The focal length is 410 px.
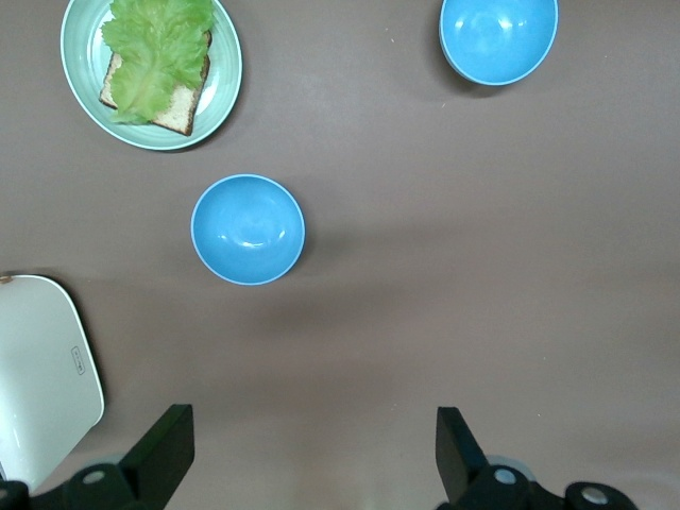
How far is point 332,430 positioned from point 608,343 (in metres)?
0.44

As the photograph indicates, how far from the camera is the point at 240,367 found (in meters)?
0.59

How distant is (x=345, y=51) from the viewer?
0.50 meters

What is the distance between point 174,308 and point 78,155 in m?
0.23

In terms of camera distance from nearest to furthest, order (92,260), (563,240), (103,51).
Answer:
(103,51) → (92,260) → (563,240)

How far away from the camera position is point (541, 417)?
63.9 centimetres

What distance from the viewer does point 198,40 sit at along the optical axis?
442 mm

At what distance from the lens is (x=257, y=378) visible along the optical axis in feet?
1.94

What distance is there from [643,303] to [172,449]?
2.254ft

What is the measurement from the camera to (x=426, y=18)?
0.50 metres

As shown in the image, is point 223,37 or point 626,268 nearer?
point 223,37

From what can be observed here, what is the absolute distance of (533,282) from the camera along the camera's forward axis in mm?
584

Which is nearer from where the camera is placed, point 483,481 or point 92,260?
point 483,481

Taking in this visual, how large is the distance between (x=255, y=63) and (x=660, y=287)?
0.65 m

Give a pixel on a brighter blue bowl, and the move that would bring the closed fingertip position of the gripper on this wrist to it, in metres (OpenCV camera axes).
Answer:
(498, 37), offset (0.201, -0.335, 0.338)

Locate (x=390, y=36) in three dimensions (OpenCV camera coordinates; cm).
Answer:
(5.7, -27.1, 49.8)

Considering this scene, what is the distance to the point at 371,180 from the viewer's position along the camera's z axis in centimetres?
53.6

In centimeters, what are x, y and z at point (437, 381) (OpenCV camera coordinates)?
(14.0, 18.2, 61.2)
